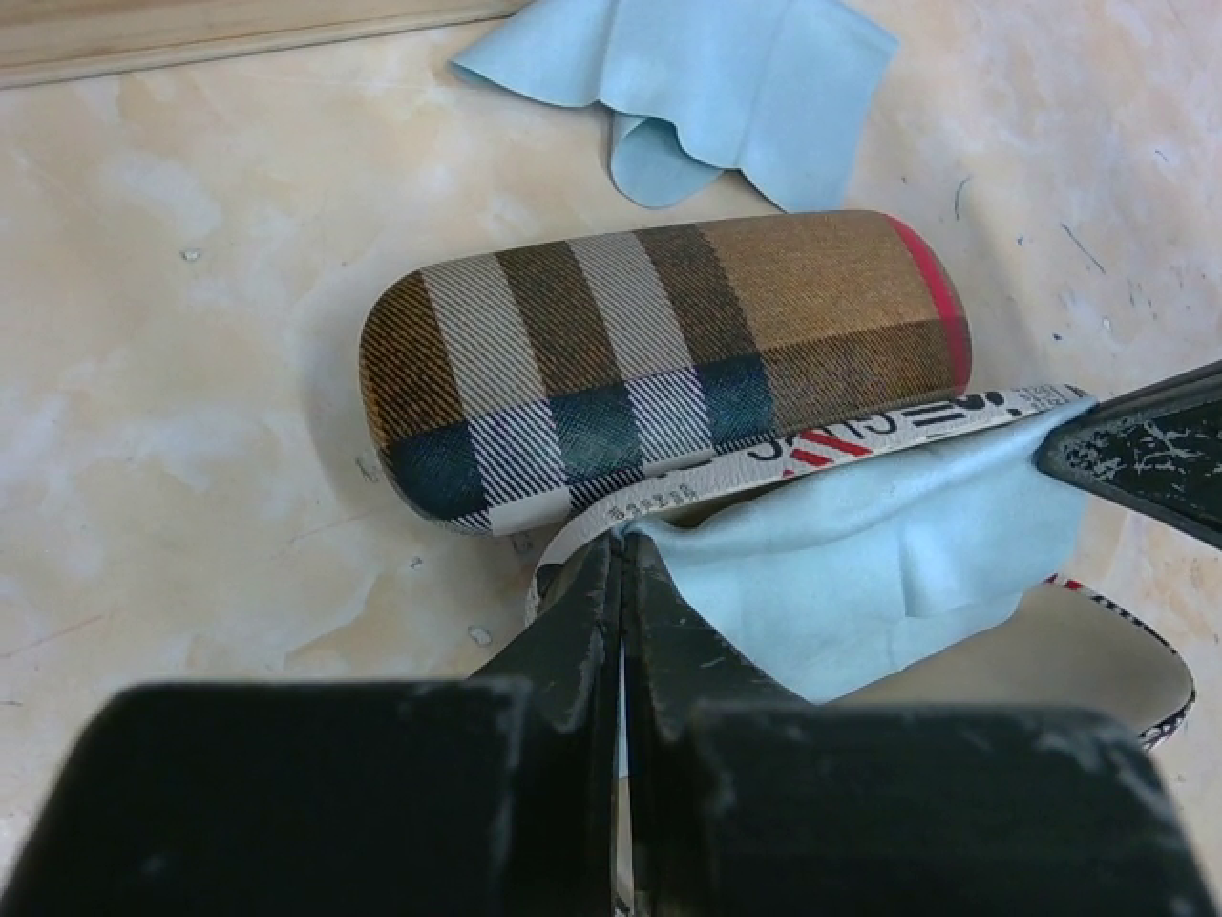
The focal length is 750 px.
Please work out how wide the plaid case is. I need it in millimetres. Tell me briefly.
Somewhere near 53 mm.
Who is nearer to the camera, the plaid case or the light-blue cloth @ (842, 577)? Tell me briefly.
Going with the plaid case.
